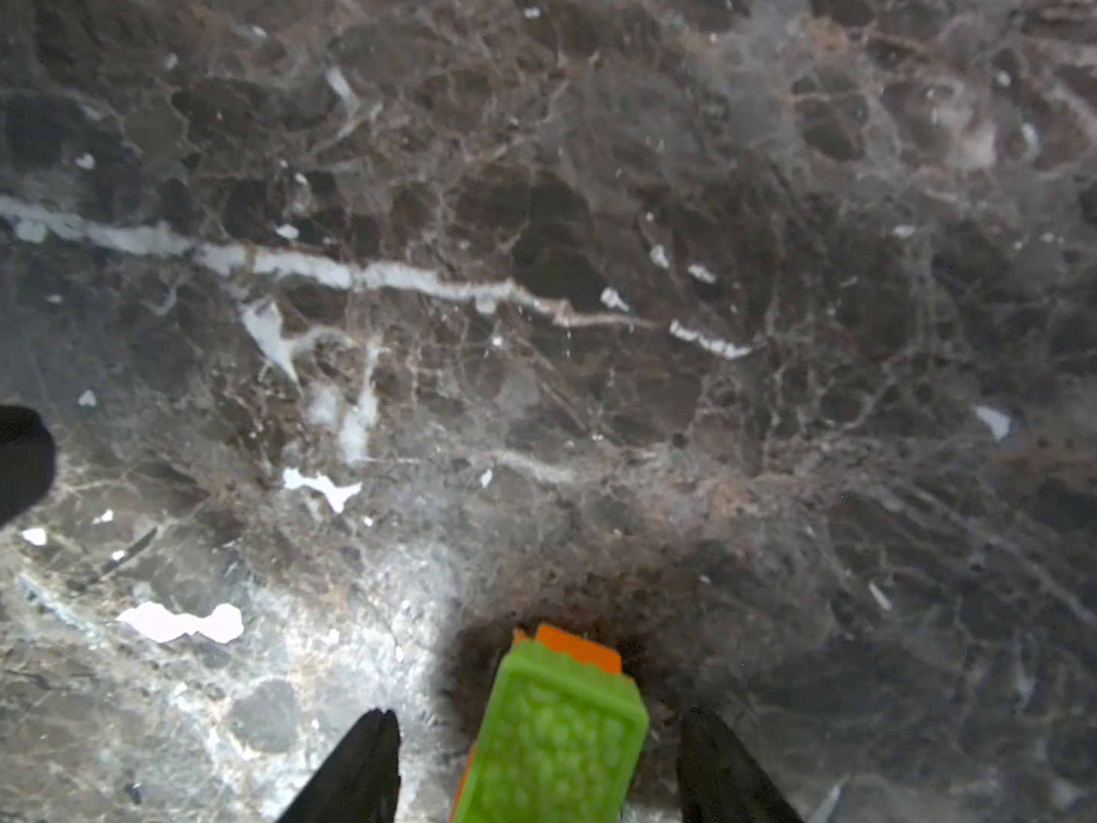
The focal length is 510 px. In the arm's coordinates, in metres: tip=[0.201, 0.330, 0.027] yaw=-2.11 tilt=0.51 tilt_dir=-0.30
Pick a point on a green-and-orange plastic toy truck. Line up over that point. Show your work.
Green-and-orange plastic toy truck: pixel (546, 758)
Spot straight below the gripper: (533, 729)
Gap right in the image ≈ 0.003 m
Gap up in the image ≈ 0.002 m
Image right, in the arm's axes = (cos(yaw), sin(yaw)) = (cos(-2.11), sin(-2.11)) = (-0.513, -0.858)
Image up, in the arm's axes = (-sin(yaw), cos(yaw)) = (0.858, -0.513)
Move = gap right × image right + gap up × image up = 0.003 × (-0.513, -0.858) + 0.002 × (0.858, -0.513) = (0.000, -0.004) m
Target = tip + move = (0.201, 0.330) + (0.000, -0.004) = (0.201, 0.326) m
Distance to move = √(0.000² + (-0.004)²) = 0.004 m
Lined up before the move (within 0.02 m)? 0.004 < 0.02, so yes
